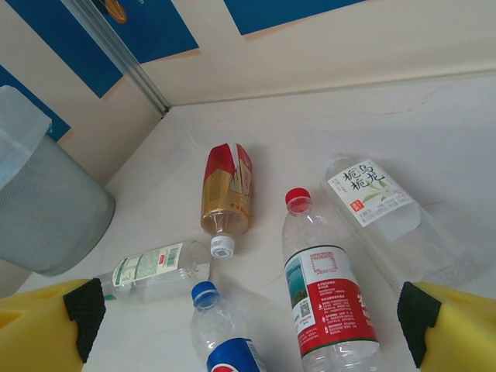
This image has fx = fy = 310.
If the gripper pushed the red-white bottle at (x=335, y=329) sideways away from itself, which way would the red-white bottle at (x=335, y=329) slide, left or right, from the camera's view?

Right.

In pixel coordinates where y counts downward from the top row, which of the white-labelled bottle at (x=152, y=275) or the blue Pepsi bottle at (x=221, y=344) has the larger y value?

The blue Pepsi bottle.

Looking at this photo, which side of the red-white bottle at (x=335, y=329) holds the white-labelled bottle at (x=152, y=275), left or right?

Left.

Should the gripper head left in the camera's view if it wants to get sideways closer to the white-labelled bottle at (x=152, y=275)?

Yes.

Scrolling through this picture from its upper end, which of the blue Pepsi bottle at (x=221, y=344) or the white-labelled bottle at (x=152, y=275) do you come across first?

The white-labelled bottle.

Pulled directly away from the camera, would the red-white bottle at (x=335, y=329) lead the way ahead of the white-labelled bottle at (x=152, y=275)?

No.

